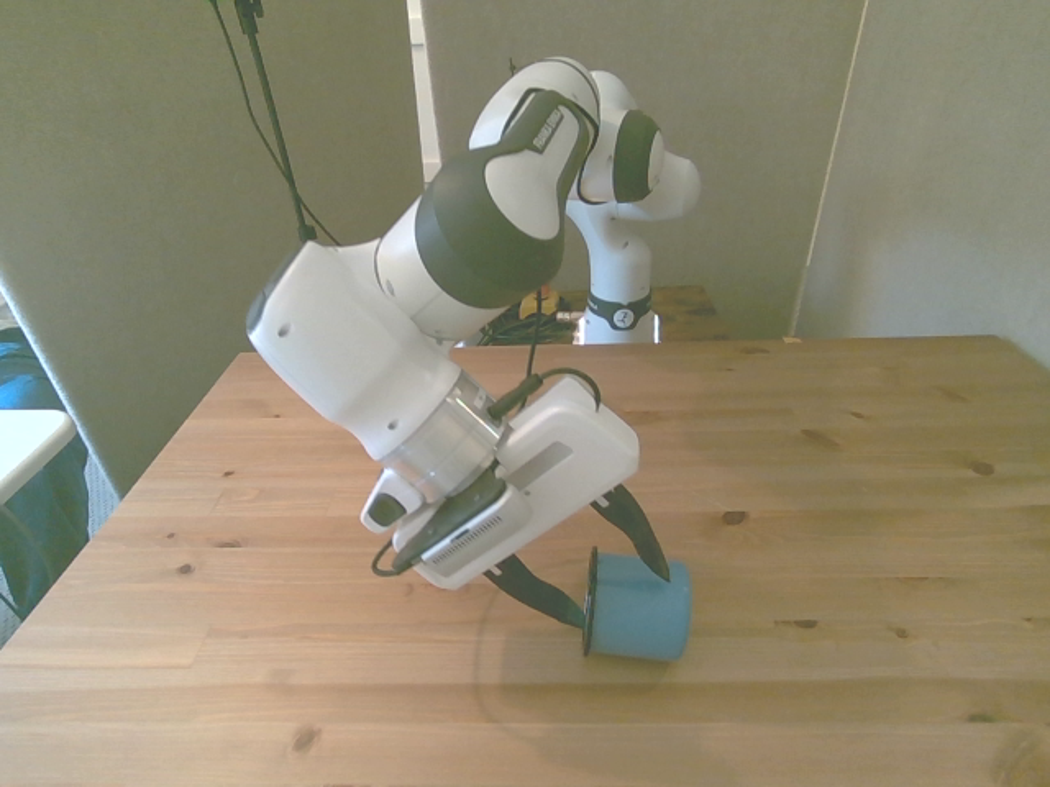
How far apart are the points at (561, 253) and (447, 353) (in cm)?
10.8
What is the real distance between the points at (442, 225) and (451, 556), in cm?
24.4
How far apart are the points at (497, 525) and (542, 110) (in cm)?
32.4
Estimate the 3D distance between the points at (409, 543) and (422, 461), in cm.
9.9
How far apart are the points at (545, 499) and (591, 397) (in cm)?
8.1
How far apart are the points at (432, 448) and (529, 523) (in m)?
0.099
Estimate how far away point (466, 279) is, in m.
0.404
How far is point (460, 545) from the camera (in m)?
0.481
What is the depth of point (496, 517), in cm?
46.4
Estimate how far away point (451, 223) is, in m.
0.388
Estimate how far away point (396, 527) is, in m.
0.470
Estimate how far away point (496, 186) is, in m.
0.392
